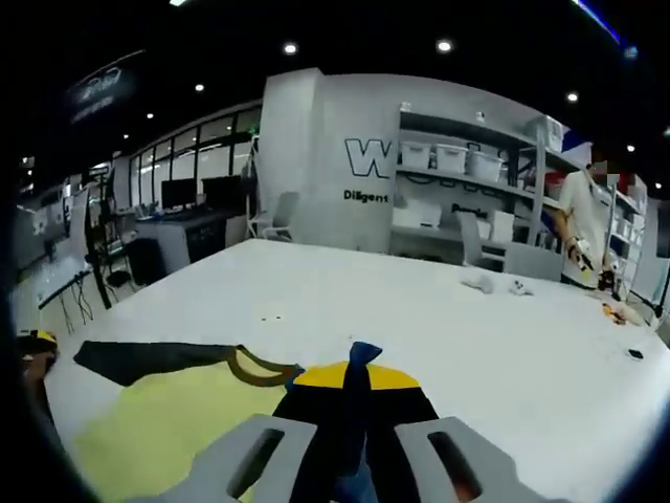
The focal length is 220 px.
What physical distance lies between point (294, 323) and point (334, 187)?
2.319 metres

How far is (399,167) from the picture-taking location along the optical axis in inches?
68.40

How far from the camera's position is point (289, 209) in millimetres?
2138

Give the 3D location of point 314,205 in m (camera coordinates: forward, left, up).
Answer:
(2.666, 0.398, 0.700)

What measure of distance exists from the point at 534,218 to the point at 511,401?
2.111 metres

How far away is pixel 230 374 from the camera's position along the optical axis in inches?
11.68

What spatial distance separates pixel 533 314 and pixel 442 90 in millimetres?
2659

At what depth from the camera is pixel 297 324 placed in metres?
0.463

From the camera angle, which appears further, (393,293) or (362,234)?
(362,234)

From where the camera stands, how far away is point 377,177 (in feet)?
7.883

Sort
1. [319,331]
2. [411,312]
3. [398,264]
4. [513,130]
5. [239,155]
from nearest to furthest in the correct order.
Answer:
[319,331] → [411,312] → [398,264] → [513,130] → [239,155]

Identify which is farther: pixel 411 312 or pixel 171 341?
pixel 411 312

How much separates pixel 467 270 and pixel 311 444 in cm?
96.8

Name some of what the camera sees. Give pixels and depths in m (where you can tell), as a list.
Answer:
- dark sleeve [147, 359]
- bench [471, 335]: 0.441 m
- yellow shirt [168, 419]
- blue sleeve [363, 352]: 0.130 m

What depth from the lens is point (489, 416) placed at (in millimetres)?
232

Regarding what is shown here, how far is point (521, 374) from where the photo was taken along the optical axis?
301 millimetres

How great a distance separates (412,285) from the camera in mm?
691

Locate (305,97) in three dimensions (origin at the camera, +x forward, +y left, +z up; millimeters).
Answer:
(2015, 481, 1898)
